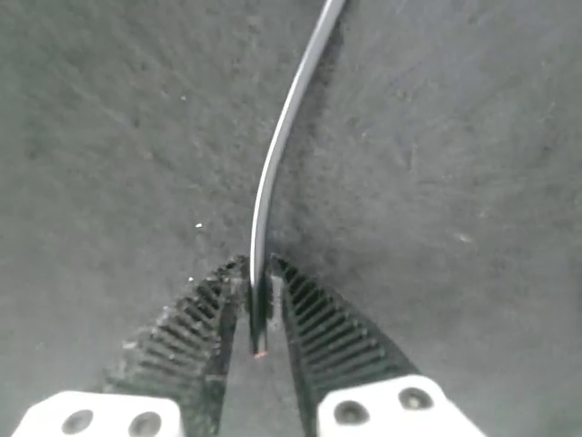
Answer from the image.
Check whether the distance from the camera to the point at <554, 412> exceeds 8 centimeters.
Yep.

